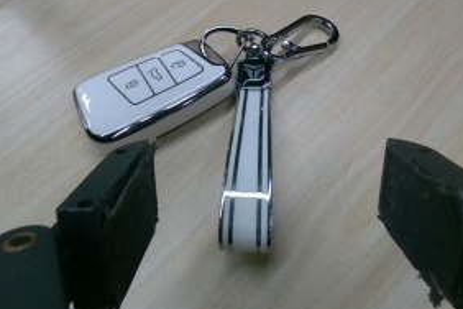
Suppose the gripper picks items starting from the bottom of the frame and working up. Which of the white car key fob or the silver carabiner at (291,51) does it pick second?
A: the silver carabiner B: the white car key fob
Answer: A: the silver carabiner
To push the white car key fob closer to the silver carabiner, which way in the camera image should the gripper shove it, left or right?
A: left B: right
Answer: B: right
To guard the silver carabiner against a sideways collision with the white car key fob, on which side of the silver carabiner should a bumper go, right or left?
A: right B: left
Answer: B: left
